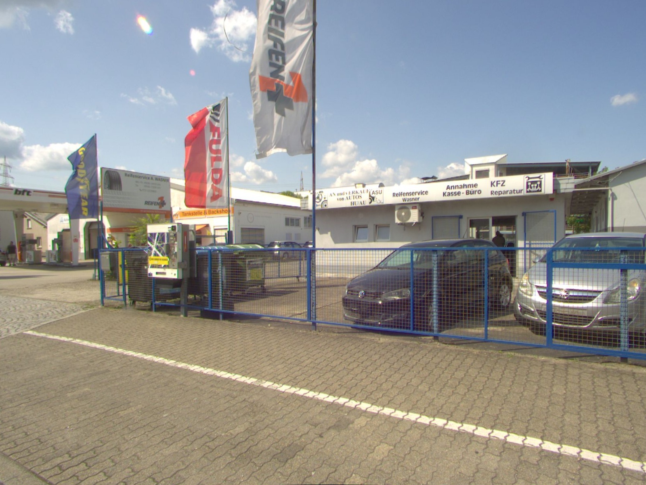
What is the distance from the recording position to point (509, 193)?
41.5 feet

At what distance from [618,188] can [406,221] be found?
855 inches

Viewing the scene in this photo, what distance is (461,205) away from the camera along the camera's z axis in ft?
46.4

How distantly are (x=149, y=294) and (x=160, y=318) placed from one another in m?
1.44

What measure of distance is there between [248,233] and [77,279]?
49.4ft

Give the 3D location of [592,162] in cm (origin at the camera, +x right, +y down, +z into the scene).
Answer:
(4406, -1257, 6438)

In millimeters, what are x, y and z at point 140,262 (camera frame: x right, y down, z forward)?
(-3995, 429, 8731)

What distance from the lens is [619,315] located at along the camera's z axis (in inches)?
193

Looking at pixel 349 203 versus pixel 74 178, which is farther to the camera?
pixel 74 178

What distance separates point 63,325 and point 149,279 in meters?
1.84

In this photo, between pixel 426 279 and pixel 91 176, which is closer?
pixel 426 279

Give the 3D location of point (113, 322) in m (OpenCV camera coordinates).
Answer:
(-3.82, 1.41, 7.27)

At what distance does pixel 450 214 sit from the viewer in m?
14.3

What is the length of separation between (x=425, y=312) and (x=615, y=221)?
28.8 m

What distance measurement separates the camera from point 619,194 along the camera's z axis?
27.3 meters

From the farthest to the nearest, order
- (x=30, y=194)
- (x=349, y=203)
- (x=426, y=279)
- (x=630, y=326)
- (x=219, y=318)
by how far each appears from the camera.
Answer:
(x=30, y=194)
(x=349, y=203)
(x=219, y=318)
(x=426, y=279)
(x=630, y=326)

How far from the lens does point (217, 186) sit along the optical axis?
43.0 feet

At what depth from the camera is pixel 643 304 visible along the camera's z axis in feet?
15.6

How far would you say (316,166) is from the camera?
20.7 ft

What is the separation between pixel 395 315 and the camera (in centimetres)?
615

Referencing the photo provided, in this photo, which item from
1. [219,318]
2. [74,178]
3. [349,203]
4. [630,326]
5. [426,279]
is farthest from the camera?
[74,178]

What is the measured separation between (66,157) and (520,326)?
18.1 meters

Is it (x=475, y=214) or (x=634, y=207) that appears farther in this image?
(x=634, y=207)
